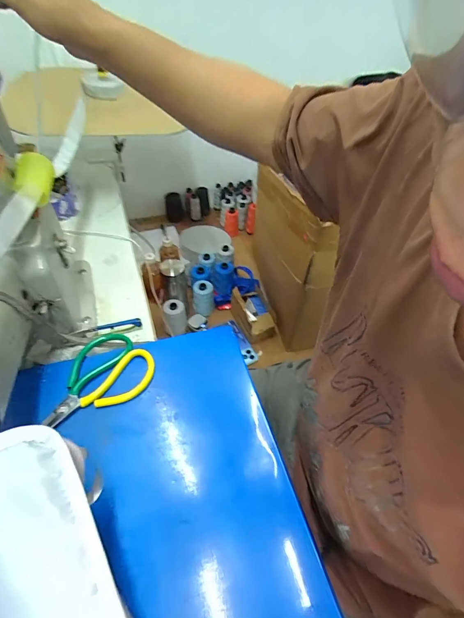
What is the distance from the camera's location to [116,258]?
0.64 metres

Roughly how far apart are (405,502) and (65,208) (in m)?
0.78

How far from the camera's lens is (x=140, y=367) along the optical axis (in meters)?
0.46

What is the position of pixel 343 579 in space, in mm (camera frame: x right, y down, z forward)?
(147, 359, 430)

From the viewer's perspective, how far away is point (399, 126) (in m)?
0.26

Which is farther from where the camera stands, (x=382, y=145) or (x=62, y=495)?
(x=382, y=145)

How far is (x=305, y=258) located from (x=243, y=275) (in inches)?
11.00

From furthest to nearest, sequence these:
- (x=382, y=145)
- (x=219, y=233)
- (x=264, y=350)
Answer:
(x=219, y=233)
(x=264, y=350)
(x=382, y=145)

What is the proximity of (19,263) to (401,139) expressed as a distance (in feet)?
1.39

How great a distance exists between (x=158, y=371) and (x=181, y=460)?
122 millimetres

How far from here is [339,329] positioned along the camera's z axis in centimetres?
38.3

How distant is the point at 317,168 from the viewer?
0.35m

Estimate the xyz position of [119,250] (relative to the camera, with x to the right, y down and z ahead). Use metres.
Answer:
(-0.227, -0.119, 0.657)

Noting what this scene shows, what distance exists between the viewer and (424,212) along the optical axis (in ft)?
0.81

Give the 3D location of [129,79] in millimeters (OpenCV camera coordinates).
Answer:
(-120, -267, 377)

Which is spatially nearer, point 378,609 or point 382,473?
point 382,473

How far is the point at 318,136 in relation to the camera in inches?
13.17

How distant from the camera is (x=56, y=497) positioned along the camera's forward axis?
240 mm

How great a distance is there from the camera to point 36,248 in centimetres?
39.8

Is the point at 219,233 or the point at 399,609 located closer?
the point at 399,609

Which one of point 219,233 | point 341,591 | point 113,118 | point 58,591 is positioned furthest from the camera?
point 219,233

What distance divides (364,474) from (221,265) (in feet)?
2.74

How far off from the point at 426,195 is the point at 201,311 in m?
0.86
